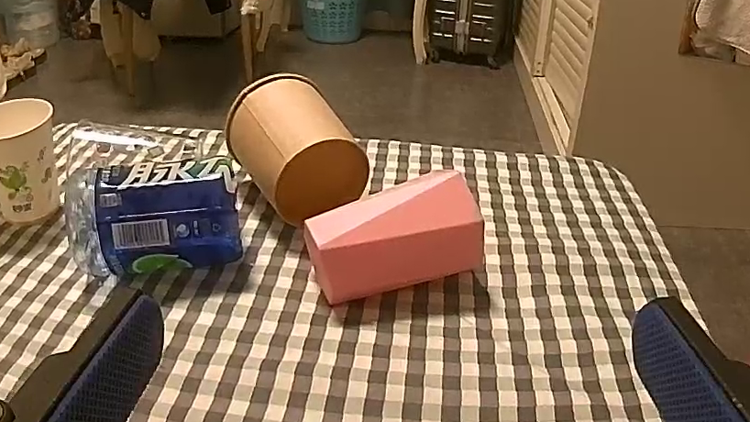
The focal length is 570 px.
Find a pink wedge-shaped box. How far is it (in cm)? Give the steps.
Location: (418, 230)
Edges: (310, 256), (480, 214)
Apparent size = √((480 − 310)² + (256 − 214)²) = 175 px
Actual size ≈ 10.0 cm
Depth = focal length × actual size / apparent size = 570 × 10.0 / 175 = 32.6 cm
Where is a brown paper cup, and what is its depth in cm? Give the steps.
Location: (301, 156)
Edges: (254, 179), (336, 116)
Apparent size = √((336 − 254)² + (179 − 116)²) = 103 px
Actual size ≈ 7.1 cm
Depth = focal length × actual size / apparent size = 570 × 7.1 / 103 = 39.3 cm
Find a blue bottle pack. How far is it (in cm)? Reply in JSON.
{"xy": [137, 218], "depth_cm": 30.4}
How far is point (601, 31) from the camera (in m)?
1.122
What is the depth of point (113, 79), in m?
2.017
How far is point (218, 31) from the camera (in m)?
2.361
